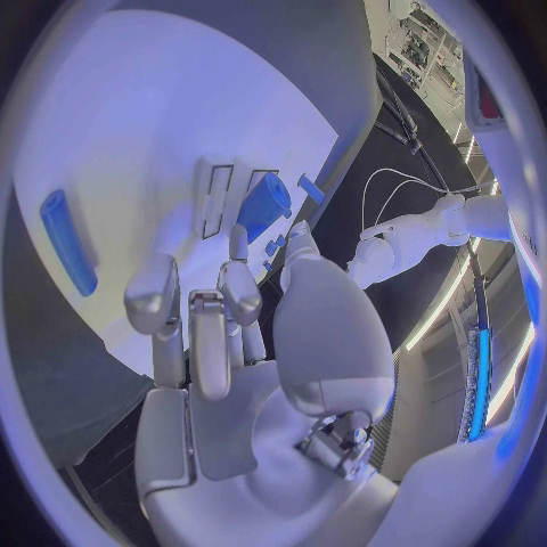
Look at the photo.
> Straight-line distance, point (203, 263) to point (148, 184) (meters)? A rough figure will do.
0.11 m.
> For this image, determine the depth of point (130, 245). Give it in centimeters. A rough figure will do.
8 cm.
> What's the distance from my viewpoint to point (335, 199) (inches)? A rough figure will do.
25 in.
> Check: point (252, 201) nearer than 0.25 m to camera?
Yes.
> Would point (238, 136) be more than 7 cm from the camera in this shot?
Yes.
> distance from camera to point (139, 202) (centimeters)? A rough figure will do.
7 cm.
